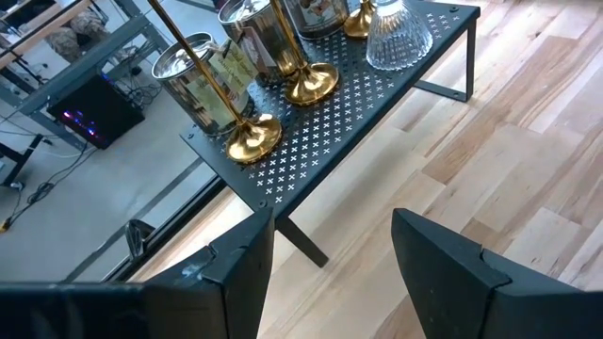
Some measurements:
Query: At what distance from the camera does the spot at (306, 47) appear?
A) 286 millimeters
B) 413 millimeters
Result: B
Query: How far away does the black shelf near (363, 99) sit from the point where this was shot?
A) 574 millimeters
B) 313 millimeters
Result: B
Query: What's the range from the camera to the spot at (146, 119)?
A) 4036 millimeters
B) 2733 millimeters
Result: B
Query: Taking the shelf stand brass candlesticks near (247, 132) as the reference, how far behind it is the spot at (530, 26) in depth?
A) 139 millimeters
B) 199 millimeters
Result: A
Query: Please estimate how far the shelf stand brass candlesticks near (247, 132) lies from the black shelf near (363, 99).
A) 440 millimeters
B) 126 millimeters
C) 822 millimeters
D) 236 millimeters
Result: B
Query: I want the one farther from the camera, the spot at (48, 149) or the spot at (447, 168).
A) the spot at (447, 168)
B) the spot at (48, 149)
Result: B
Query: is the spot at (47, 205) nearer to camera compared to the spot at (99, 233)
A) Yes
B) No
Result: B
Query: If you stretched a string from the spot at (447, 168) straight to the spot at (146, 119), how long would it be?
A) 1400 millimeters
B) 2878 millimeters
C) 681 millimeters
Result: B
